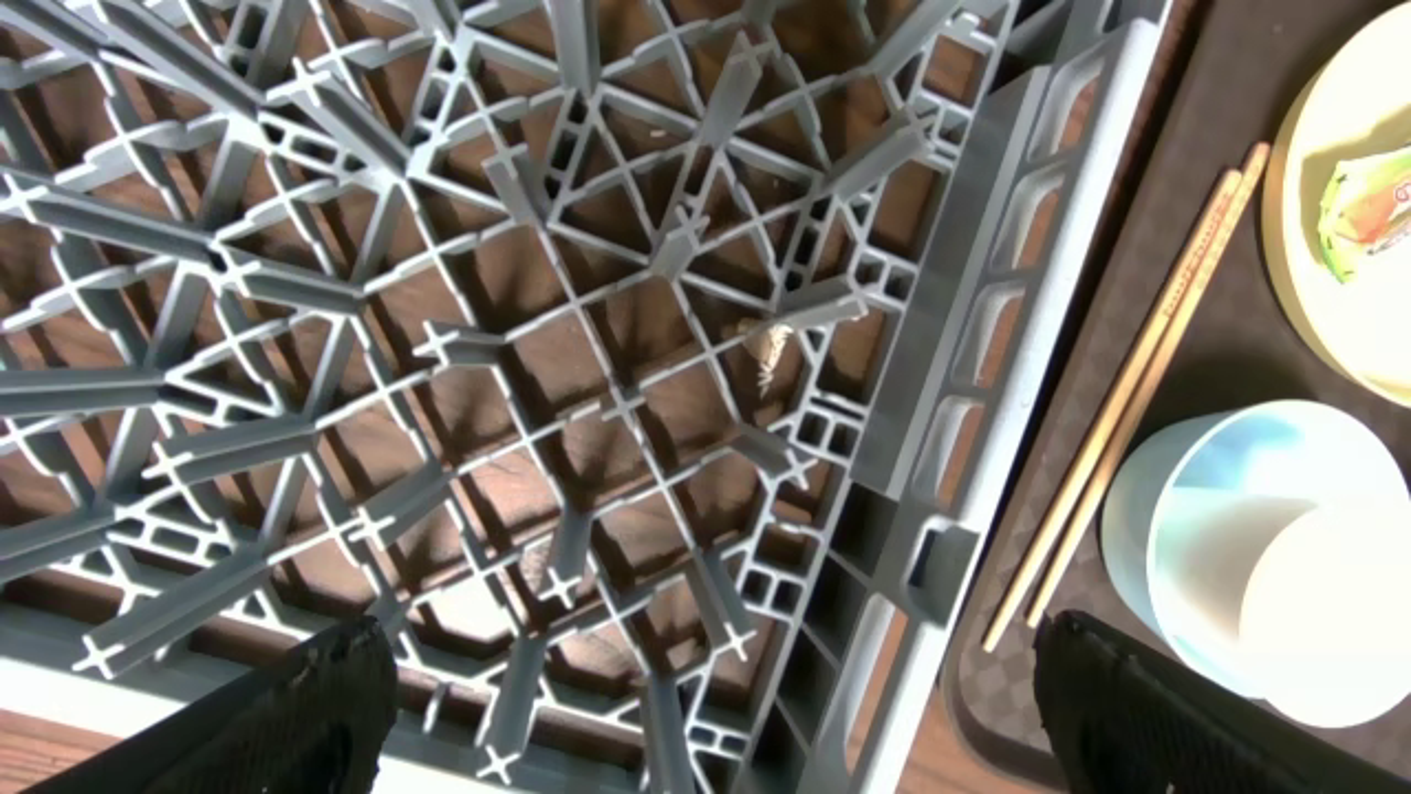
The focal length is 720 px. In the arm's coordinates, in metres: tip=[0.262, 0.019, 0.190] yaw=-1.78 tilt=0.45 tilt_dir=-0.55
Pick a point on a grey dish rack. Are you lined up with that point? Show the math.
Grey dish rack: pixel (913, 442)
Spot straight below the gripper: (629, 464)
Offset right in the image ≈ 0.098 m
Offset up in the image ≈ 0.014 m
Image right, in the arm's axes = (cos(yaw), sin(yaw)) = (cos(-1.78), sin(-1.78)) = (-0.208, -0.978)
Image up, in the arm's axes = (-sin(yaw), cos(yaw)) = (0.978, -0.208)
Move = offset right × image right + offset up × image up = 0.098 × (-0.208, -0.978) + 0.014 × (0.978, -0.208) = (-0.007, -0.099) m
Goal = tip + move = (0.262, 0.019) + (-0.007, -0.099) = (0.255, -0.080) m
Distance to move = √((-0.007)² + (-0.099)²) = 0.099 m
Lined up (within 0.02 m)? 0.099 ≥ 0.02, so no
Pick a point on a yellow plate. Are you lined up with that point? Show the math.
Yellow plate: pixel (1350, 113)
Spot straight below the gripper: (629, 464)
Offset right in the image ≈ 0.316 m
Offset up in the image ≈ 0.156 m
Image right, in the arm's axes = (cos(yaw), sin(yaw)) = (cos(-1.78), sin(-1.78)) = (-0.208, -0.978)
Image up, in the arm's axes = (-sin(yaw), cos(yaw)) = (0.978, -0.208)
Move = offset right × image right + offset up × image up = 0.316 × (-0.208, -0.978) + 0.156 × (0.978, -0.208) = (0.087, -0.341) m
Goal = tip + move = (0.262, 0.019) + (0.087, -0.341) = (0.349, -0.322) m
Distance to move = √(0.087² + (-0.341)²) = 0.352 m
Lined up (within 0.02 m)? 0.352 ≥ 0.02, so no
